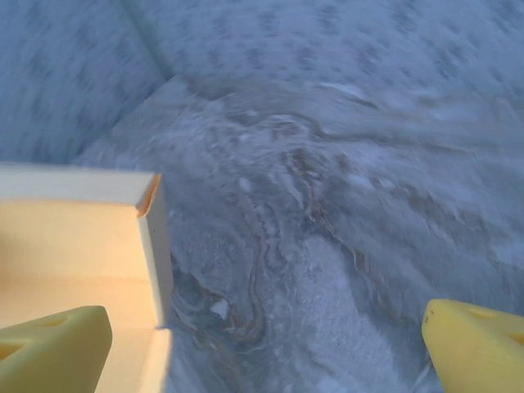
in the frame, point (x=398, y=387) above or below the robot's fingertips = below
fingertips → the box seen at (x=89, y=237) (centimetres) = 15.1
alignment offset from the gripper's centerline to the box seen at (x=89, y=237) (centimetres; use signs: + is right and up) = [-10.8, -3.5]
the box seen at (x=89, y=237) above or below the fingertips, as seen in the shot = above
